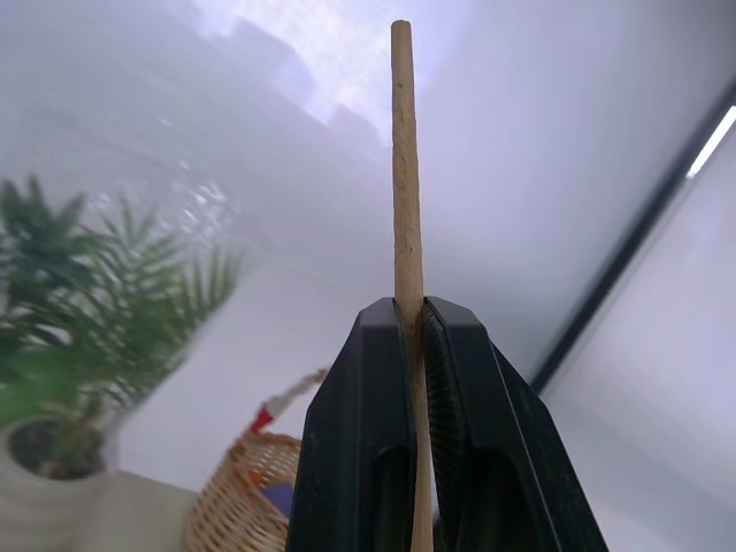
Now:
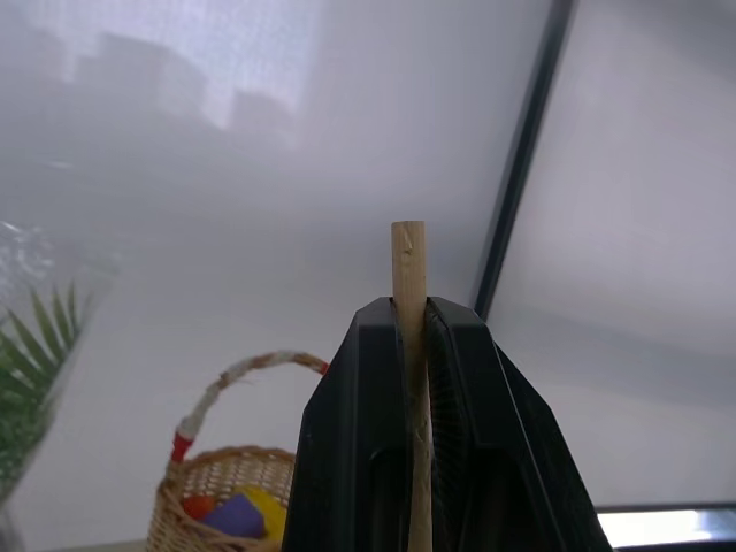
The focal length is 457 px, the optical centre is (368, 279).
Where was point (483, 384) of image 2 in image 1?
on the gripper
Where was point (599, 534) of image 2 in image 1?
on the gripper
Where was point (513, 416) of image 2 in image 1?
on the gripper
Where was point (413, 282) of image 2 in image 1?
moved
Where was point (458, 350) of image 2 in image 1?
on the gripper
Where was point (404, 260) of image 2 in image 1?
moved
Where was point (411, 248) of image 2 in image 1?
moved
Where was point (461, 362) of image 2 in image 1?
on the gripper
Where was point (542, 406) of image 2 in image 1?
on the gripper
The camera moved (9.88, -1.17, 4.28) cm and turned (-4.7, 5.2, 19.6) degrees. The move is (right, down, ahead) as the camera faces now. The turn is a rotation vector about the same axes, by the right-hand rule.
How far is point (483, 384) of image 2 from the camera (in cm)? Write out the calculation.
Same point in image 1: it moves with the camera, so can't triangulate
Depth by eye ≈ 6.7 cm
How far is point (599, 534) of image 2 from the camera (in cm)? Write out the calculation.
Same point in image 1: it moves with the camera, so can't triangulate
Depth by eye ≈ 5.6 cm
